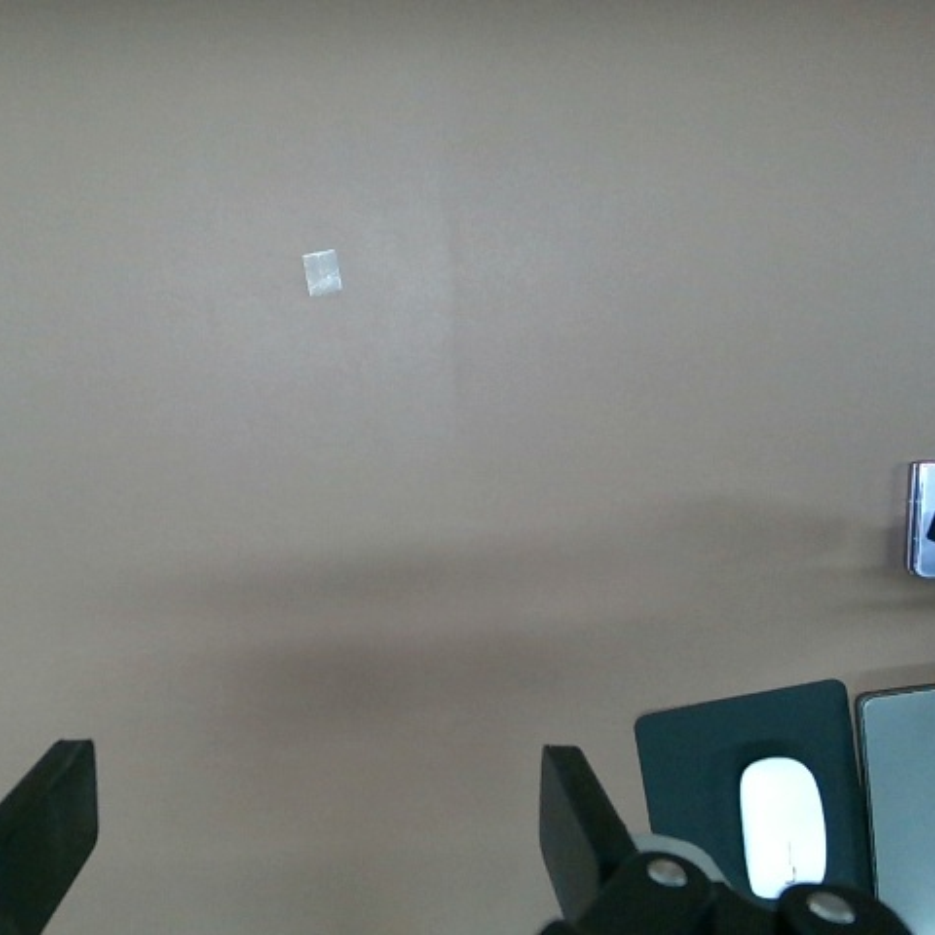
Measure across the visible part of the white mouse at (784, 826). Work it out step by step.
Physical span ≈ 6.0 cm
Opposite edges: (742, 830), (824, 823)
Span in the image = √((824 − 742)² + (830 − 823)²) = 82 px
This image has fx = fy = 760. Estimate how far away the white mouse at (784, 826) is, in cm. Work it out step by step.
Depth = focal length × physical span / span in the image = 760 × 6.0 / 82 = 55.6 cm
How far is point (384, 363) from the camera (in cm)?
55.0
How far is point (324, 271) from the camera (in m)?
0.544
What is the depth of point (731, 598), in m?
0.561
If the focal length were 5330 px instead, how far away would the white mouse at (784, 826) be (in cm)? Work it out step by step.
Depth = focal length × physical span / span in the image = 5330 × 6.0 / 82 = 390.0 cm
